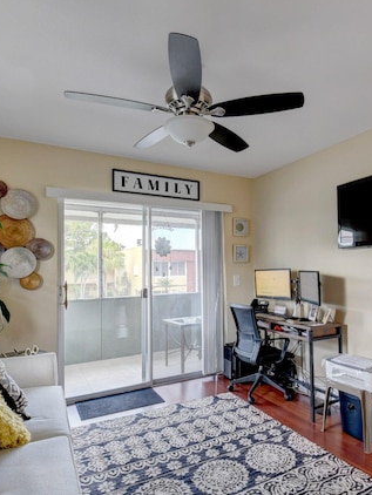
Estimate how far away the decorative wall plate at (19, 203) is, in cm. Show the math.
Opposite edges: (0, 203), (38, 203)
True span ≈ 36.6 cm
Apparent span = 38 - 0 = 38 px
Focal length ≈ 340 px
Depth = focal length * true span / apparent span = 340 * 36.6 / 38 = 327.5 cm
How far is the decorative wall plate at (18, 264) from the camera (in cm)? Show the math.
Opposite edges: (0, 262), (37, 262)
True span ≈ 34.6 cm
Apparent span = 37 - 0 = 37 px
Depth = focal length * true span / apparent span = 340 * 34.6 / 37 = 317.9 cm
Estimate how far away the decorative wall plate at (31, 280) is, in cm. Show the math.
Opposite edges: (21, 287), (42, 276)
True span ≈ 22.2 cm
Apparent span = sqrt((42 - 21)^2 + (287 - 276)^2) = 24 px
Depth = focal length * true span / apparent span = 340 * 22.2 / 24 = 314.5 cm
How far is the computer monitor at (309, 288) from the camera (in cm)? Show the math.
Opposite edges: (309, 270), (309, 303)
True span ≈ 33.9 cm
Apparent span = 303 - 270 = 33 px
Depth = focal length * true span / apparent span = 340 * 33.9 / 33 = 349.3 cm
